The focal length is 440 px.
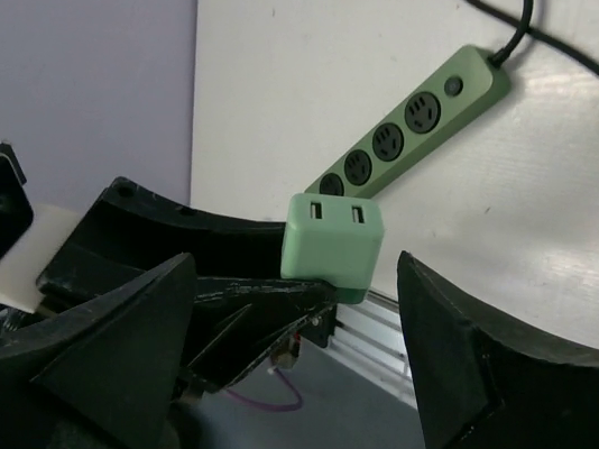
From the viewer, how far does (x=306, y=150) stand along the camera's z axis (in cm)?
54.7

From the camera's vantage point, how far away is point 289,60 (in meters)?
0.557

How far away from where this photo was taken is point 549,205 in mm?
333

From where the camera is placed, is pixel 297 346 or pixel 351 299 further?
pixel 297 346

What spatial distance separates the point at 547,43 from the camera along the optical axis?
1.040 feet

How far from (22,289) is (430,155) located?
0.340 m

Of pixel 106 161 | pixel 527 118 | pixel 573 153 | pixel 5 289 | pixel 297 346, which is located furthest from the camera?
pixel 106 161

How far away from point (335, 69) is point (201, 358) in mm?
386

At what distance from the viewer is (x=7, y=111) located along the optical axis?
0.602 meters

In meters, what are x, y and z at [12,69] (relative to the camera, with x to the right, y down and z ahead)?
(-0.390, -0.212, 0.596)

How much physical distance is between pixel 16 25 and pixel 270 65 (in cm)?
34.7

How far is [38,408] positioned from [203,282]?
126 mm

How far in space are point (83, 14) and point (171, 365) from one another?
67.4 cm

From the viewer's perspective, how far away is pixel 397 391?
0.461m

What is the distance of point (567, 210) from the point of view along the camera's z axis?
12.71 inches

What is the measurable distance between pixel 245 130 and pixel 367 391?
39.2cm

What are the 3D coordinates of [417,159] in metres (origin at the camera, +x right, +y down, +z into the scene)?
(0.112, -0.061, 0.413)

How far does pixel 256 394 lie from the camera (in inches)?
26.45

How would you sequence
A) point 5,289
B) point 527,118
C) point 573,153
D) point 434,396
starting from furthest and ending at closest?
point 527,118
point 573,153
point 5,289
point 434,396

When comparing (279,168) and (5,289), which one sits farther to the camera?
(279,168)

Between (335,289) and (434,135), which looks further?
(434,135)

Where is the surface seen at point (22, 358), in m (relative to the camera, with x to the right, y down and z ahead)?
(-0.042, 0.020, 0.067)

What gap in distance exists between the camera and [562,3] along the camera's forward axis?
312mm
